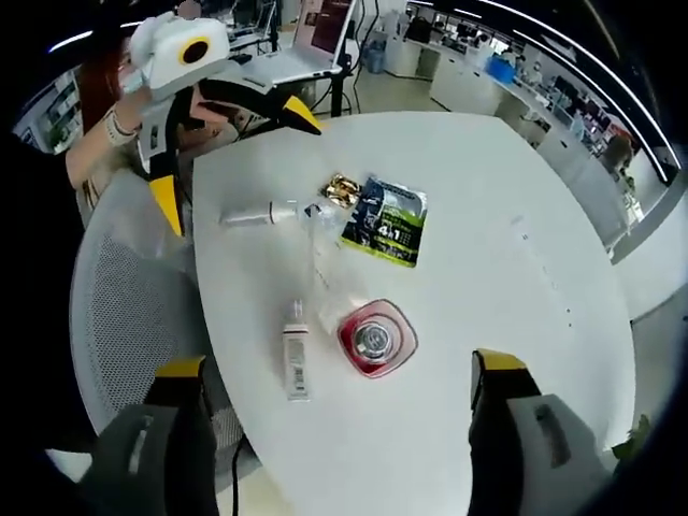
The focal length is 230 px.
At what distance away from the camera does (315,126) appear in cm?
19.3

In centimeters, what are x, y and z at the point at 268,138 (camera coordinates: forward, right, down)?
(44.6, -16.9, -27.2)

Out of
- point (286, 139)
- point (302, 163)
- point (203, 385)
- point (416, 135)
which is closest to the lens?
point (203, 385)

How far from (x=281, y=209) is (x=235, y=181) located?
5.70 inches

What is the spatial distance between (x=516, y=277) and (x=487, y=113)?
2509mm

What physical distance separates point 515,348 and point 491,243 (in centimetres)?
19.2

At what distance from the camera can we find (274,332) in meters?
0.263

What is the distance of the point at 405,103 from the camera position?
206.0 cm

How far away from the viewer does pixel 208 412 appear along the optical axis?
6.6 centimetres

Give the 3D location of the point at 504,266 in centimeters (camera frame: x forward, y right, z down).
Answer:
(32.8, 28.9, 1.5)

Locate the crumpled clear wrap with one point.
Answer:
(323, 239)

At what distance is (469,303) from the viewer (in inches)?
11.57

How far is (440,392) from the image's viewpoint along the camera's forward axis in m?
0.235

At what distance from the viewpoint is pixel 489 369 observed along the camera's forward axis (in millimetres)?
73

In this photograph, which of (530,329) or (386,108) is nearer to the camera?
(530,329)

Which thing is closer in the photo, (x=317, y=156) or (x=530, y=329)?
(x=530, y=329)

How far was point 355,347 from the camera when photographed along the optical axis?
11.2cm

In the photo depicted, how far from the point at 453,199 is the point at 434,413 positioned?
36.6cm
